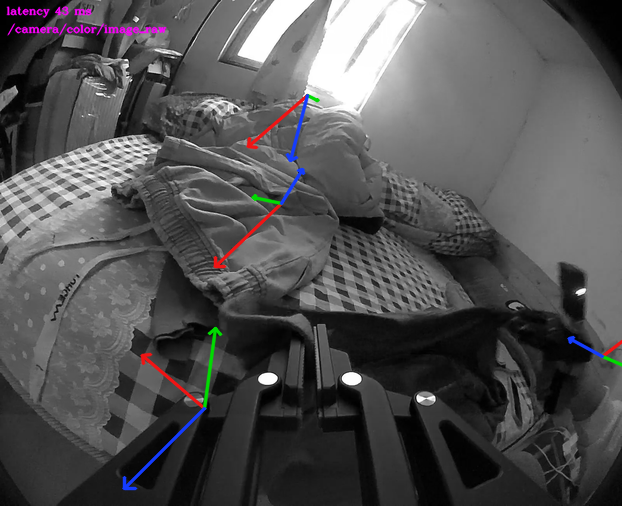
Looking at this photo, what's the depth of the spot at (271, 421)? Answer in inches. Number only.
2.5

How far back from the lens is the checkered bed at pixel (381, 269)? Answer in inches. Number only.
24.0

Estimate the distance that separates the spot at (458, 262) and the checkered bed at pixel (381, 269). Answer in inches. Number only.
31.9

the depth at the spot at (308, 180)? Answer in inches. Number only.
24.7

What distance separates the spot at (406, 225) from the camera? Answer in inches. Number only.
39.0

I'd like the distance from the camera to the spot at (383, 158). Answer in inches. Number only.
50.6

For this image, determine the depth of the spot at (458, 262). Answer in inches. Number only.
43.8

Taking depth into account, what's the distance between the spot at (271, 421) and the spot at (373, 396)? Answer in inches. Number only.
1.3

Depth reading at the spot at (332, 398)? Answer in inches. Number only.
2.8

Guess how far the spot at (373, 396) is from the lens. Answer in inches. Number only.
2.6

